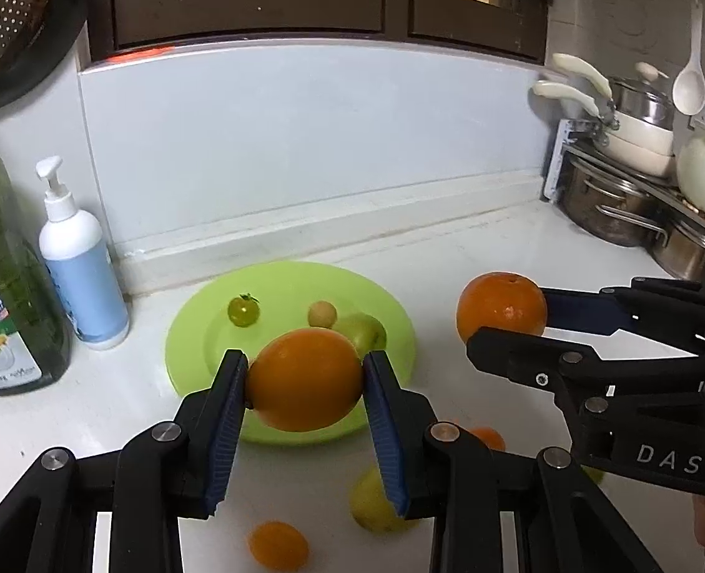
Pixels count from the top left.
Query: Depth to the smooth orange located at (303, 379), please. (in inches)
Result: The smooth orange located at (303, 379) sits about 4.2 inches away.
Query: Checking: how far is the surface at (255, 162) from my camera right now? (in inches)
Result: I'd say 15.3 inches.
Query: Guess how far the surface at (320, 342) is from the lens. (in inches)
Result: Depth: 4.6 inches.
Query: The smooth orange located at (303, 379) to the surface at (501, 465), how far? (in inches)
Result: About 2.3 inches, straight-line.
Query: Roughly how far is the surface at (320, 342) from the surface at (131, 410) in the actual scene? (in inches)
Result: I'd say 9.7 inches.
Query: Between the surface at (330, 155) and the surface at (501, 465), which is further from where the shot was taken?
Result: Looks like the surface at (330, 155).
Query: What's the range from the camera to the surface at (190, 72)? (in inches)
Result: Looks like 11.7 inches.
